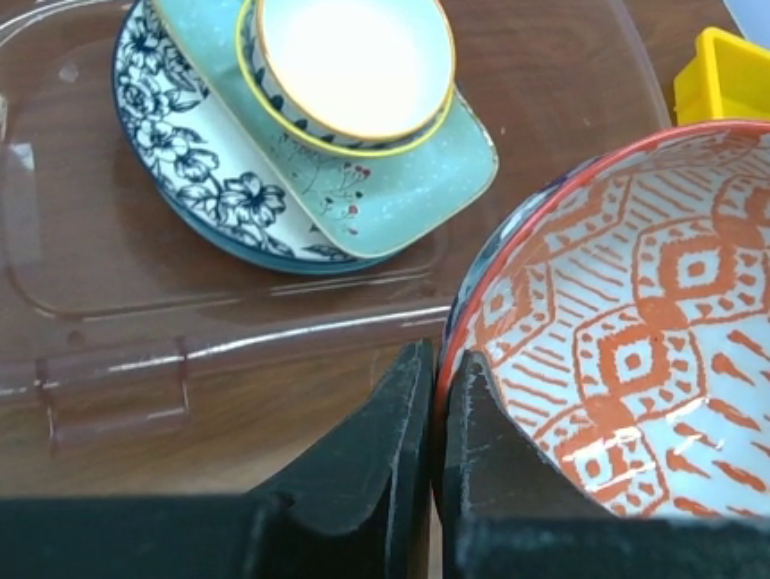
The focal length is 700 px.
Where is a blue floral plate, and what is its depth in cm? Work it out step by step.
Location: (215, 180)
Edge pixels: (115, 50), (309, 272)
Apparent span = √((309 − 115)² + (272 − 50)²) = 295 px
True span ≈ 15.9 cm
Depth = focal length × true span / apparent span = 700 × 15.9 / 295 = 37.7 cm
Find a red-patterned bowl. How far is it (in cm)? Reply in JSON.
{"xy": [697, 327], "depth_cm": 18.2}
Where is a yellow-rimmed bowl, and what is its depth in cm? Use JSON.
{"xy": [351, 34], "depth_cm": 38.2}
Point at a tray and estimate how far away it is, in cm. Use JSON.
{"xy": [733, 79], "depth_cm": 66.3}
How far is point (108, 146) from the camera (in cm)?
41.7
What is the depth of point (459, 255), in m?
0.493
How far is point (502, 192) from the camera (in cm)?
52.9
